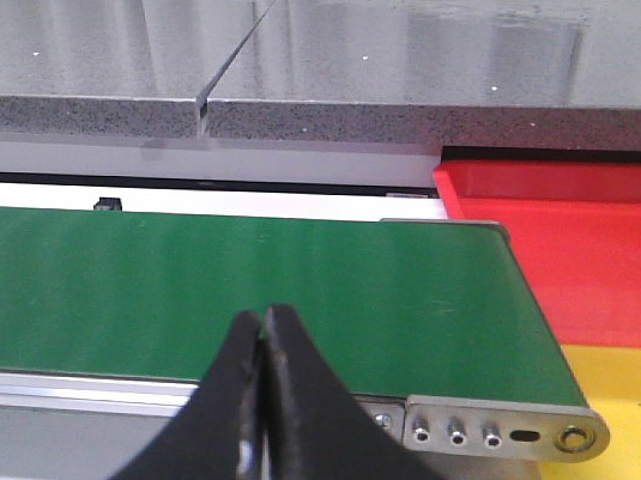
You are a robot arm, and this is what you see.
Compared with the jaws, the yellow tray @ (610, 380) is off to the right.
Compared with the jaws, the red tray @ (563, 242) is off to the right.
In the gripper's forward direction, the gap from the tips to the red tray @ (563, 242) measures 34.4 centimeters.
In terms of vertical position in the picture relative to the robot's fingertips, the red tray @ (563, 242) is further up.
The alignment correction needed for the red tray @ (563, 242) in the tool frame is 24.3 centimeters to the right and 13.7 centimeters down.
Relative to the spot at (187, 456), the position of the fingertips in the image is higher.
